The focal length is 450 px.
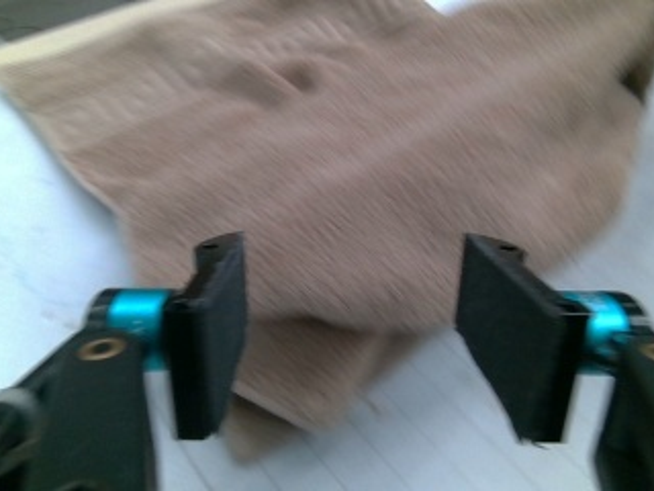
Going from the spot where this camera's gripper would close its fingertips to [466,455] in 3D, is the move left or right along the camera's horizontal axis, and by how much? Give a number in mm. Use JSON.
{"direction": "right", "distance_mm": 52}

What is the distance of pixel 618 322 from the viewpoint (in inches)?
3.10

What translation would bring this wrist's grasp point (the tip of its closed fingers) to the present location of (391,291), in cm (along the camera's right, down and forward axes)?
(2.1, 1.2, 7.2)

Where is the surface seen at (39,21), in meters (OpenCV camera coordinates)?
(-0.924, -0.720, 1.380)

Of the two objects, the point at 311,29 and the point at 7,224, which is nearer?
the point at 7,224

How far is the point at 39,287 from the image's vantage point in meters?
0.212

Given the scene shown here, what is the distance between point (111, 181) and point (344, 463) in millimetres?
196

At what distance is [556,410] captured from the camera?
0.078 metres

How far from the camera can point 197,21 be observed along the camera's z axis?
34.3cm

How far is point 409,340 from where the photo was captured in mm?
213

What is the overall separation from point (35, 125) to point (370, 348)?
25.3 cm

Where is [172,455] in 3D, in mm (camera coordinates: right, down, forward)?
(-62, 84, 174)

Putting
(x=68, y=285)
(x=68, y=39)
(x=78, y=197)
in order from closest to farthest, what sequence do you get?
(x=68, y=285) < (x=78, y=197) < (x=68, y=39)

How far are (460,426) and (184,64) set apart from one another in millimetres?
292

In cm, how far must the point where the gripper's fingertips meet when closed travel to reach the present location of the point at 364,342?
9.0

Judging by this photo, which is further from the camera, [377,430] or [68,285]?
[68,285]

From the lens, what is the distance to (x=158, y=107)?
0.971ft

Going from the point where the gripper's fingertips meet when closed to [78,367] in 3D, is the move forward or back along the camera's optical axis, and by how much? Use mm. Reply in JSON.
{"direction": "back", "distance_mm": 51}

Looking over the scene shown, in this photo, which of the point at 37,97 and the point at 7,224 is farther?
the point at 37,97

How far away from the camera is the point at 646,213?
0.275 m

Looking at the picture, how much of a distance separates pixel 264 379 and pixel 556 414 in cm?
12.5

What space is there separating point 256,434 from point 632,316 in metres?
0.147

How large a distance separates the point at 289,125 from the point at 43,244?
0.152 meters

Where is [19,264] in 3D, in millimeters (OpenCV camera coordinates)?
(-156, 10, 218)

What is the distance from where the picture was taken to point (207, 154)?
258 mm

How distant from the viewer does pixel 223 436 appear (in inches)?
7.09

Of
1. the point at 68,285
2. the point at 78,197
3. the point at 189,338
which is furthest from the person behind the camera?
the point at 78,197
